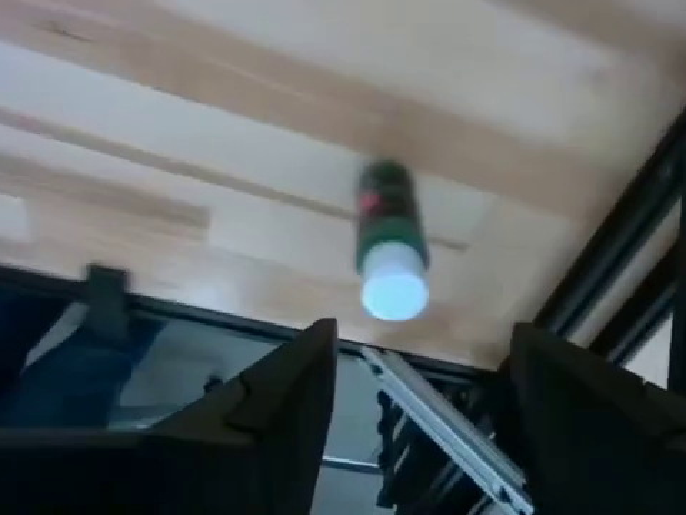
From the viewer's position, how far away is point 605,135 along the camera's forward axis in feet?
0.795

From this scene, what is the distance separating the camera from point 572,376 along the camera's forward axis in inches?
2.91

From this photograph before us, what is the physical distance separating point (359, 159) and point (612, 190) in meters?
0.150

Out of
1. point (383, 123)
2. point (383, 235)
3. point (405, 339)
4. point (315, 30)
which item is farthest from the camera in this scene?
point (405, 339)

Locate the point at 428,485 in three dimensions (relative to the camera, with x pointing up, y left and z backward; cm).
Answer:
(-21.8, -8.2, -43.7)

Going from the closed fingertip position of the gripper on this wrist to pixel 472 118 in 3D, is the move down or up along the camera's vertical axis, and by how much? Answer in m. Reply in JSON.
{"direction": "up", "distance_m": 0.093}

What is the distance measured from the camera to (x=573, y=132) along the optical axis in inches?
9.57

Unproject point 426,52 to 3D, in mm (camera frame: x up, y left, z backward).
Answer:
(100, -41, -226)

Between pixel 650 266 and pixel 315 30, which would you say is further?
pixel 650 266

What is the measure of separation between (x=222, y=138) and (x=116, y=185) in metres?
0.072

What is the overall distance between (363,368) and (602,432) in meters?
0.295

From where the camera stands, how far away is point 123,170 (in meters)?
0.274

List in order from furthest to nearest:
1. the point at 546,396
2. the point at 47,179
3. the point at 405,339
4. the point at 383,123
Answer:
the point at 405,339, the point at 47,179, the point at 383,123, the point at 546,396

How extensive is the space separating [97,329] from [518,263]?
28.4cm

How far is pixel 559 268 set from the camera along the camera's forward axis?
0.298 meters

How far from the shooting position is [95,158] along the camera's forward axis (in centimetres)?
27.0

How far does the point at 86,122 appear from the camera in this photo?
0.847ft

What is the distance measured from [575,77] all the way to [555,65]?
13 millimetres

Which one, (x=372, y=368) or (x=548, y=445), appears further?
(x=372, y=368)

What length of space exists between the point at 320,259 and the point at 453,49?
14.8 cm

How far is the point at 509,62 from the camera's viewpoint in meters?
0.225

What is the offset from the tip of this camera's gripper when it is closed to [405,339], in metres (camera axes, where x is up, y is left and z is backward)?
(-0.042, -0.026, -0.237)

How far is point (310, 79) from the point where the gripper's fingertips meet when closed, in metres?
0.173

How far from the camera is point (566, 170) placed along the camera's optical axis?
0.257 meters

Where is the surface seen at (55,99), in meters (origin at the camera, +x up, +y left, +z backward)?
(0.081, 0.146, -0.252)

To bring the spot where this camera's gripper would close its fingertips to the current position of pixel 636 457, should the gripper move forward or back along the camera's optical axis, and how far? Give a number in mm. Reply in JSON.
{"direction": "back", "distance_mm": 49}

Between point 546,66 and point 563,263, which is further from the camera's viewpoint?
point 563,263
